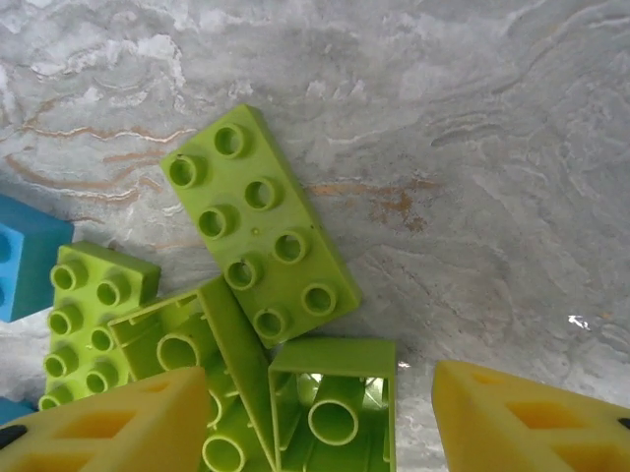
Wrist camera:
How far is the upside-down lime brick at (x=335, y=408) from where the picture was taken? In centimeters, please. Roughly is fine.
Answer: 10 cm
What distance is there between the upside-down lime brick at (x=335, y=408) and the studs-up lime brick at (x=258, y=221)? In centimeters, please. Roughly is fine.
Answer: 5 cm
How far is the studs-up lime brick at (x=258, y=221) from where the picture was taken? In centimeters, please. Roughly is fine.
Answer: 11 cm
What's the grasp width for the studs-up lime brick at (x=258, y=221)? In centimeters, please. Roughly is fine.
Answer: 3 cm
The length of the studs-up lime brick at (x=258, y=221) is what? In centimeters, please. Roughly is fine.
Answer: 6 cm
